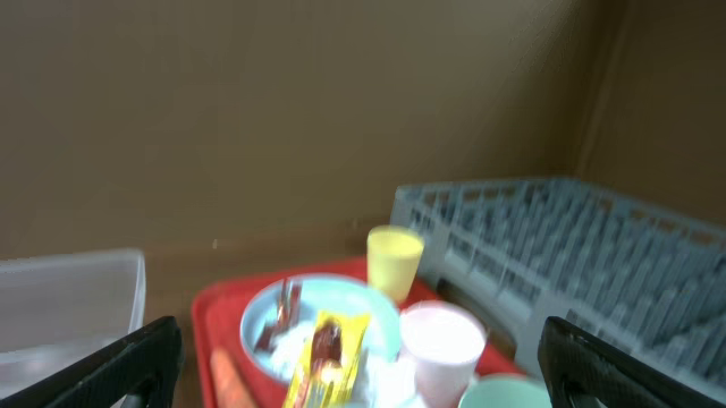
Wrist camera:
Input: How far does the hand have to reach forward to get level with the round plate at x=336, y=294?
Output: 32.3 centimeters ahead.
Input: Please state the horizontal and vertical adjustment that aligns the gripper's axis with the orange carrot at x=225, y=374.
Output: It needs 12.8 centimeters left and 21.9 centimeters down.
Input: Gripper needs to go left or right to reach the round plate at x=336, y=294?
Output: My answer: left.
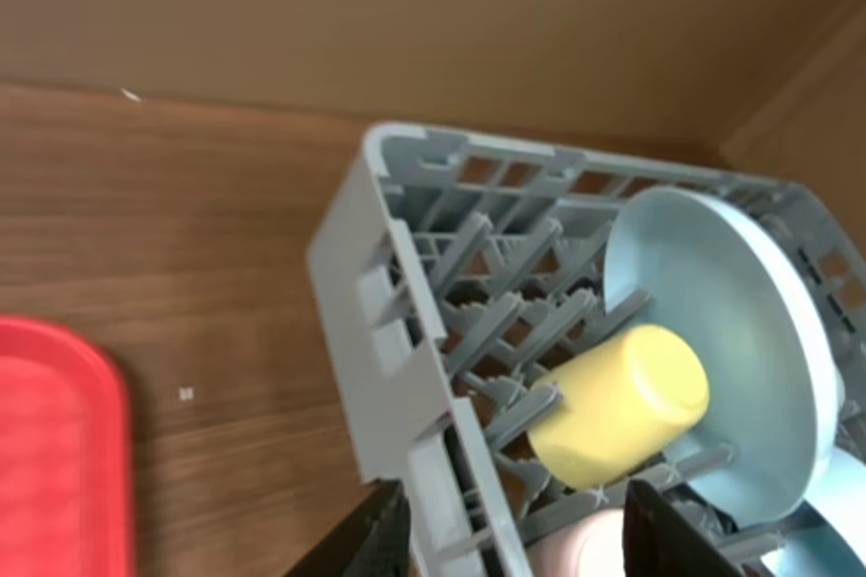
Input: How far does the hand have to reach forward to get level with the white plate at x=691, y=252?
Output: 20.8 centimeters ahead.
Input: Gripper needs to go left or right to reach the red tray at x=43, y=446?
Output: My answer: left.
